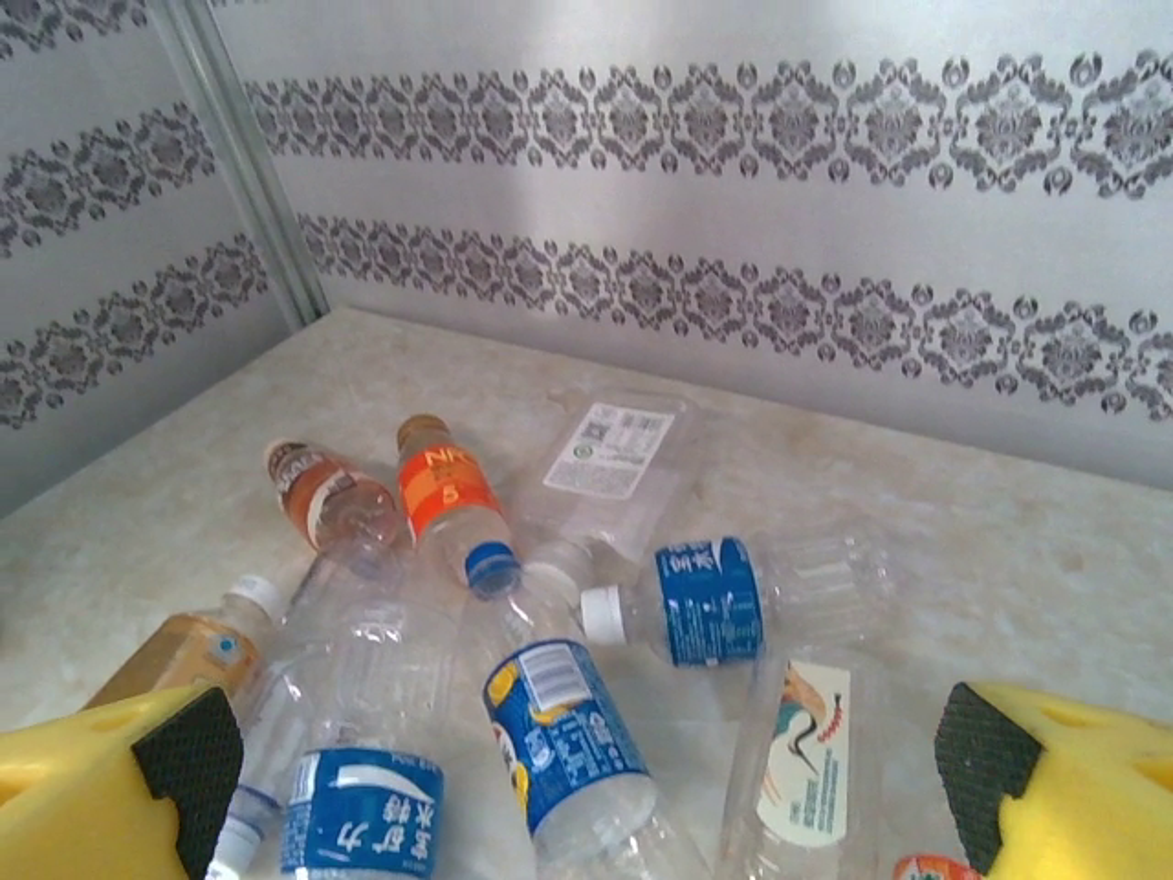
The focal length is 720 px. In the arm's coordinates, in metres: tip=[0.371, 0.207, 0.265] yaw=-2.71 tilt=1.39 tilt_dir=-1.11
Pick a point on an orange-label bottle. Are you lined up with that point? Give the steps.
Orange-label bottle: at (442, 477)
Spot straight below the gripper: below the picture
Error right in the picture ≈ -0.119 m
Error up in the picture ≈ 0.298 m
Picture right, in the arm's axes = (cos(yaw), sin(yaw)) = (cos(-2.71), sin(-2.71)) = (-0.908, -0.418)
Picture up, in the arm's axes = (-sin(yaw), cos(yaw)) = (0.418, -0.908)
Move = error right × picture right + error up × picture up = -0.119 × (-0.908, -0.418) + 0.298 × (0.418, -0.908) = (0.233, -0.221) m
Goal = tip + move = (0.371, 0.207) + (0.233, -0.221) = (0.604, -0.014) m
Length of the move = √(0.233² + (-0.221)²) = 0.321 m
Lined up (within 0.02 m)? 0.321 ≥ 0.02, so no
